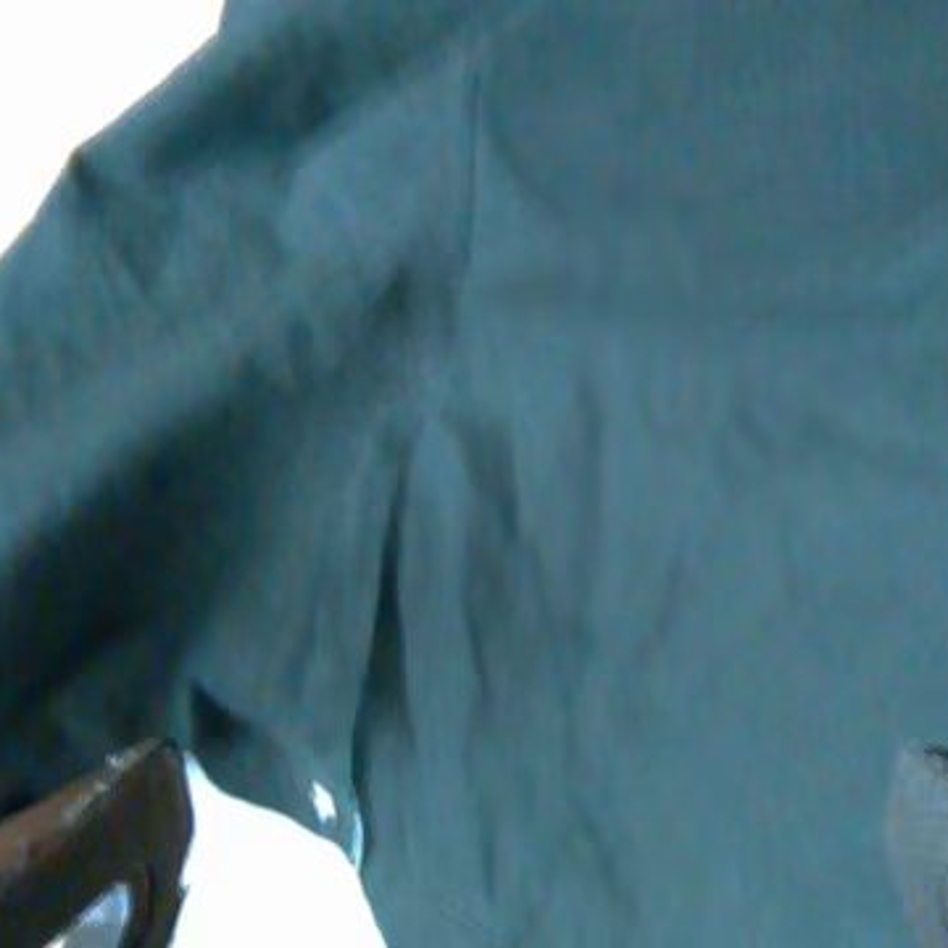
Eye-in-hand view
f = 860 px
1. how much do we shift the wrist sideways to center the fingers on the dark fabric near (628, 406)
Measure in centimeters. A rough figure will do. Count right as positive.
2
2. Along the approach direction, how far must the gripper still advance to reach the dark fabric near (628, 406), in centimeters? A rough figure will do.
18
